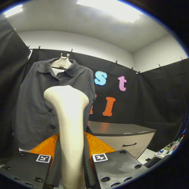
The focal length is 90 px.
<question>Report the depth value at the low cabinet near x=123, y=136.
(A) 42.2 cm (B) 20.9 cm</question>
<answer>A</answer>
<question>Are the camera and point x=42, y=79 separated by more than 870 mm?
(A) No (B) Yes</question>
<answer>A</answer>
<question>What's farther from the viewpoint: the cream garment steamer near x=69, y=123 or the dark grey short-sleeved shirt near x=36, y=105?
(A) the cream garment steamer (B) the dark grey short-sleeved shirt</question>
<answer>B</answer>
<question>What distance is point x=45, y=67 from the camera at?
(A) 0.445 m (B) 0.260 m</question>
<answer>A</answer>
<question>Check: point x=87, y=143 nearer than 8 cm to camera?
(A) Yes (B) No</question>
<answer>B</answer>
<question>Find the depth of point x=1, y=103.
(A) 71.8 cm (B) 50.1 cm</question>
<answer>B</answer>
